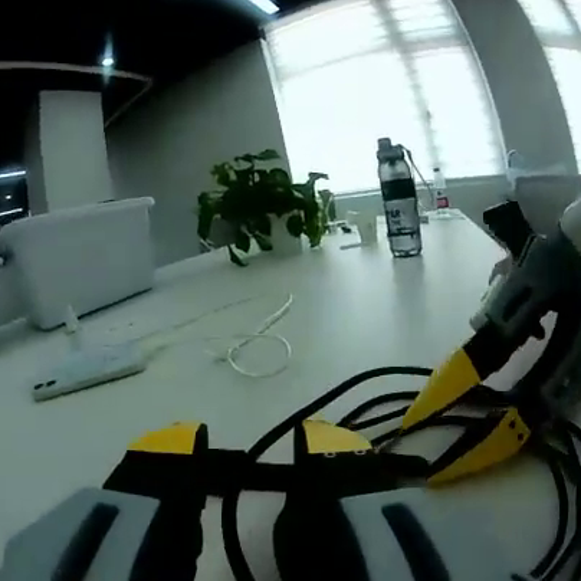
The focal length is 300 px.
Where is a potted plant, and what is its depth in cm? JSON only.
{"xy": [259, 202], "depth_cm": 81.7}
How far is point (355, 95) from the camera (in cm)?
200.4
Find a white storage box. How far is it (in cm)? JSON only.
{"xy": [84, 259], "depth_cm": 60.1}
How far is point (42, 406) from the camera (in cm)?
24.3
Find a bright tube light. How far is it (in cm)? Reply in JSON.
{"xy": [16, 173], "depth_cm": 350.6}
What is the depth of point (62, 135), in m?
2.237
